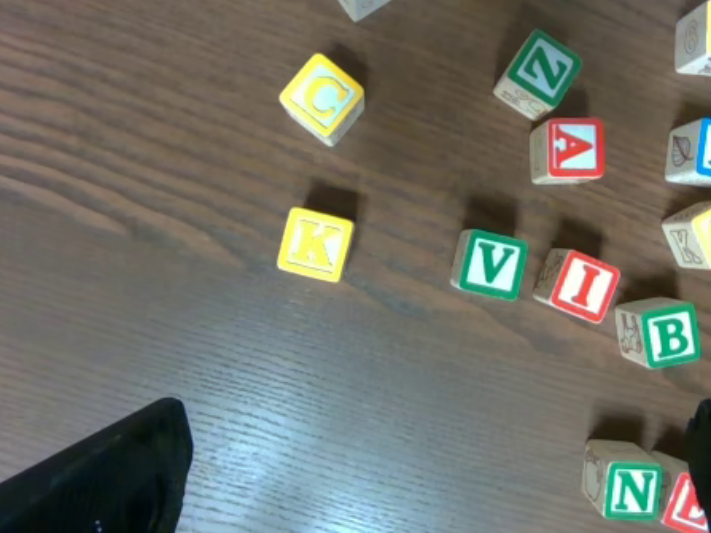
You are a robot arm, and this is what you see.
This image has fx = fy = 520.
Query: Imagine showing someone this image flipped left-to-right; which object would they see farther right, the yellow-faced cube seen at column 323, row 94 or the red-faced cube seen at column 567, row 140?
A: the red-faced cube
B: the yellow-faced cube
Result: B
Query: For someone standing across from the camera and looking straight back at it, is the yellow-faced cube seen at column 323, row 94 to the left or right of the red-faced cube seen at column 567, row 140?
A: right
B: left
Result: A
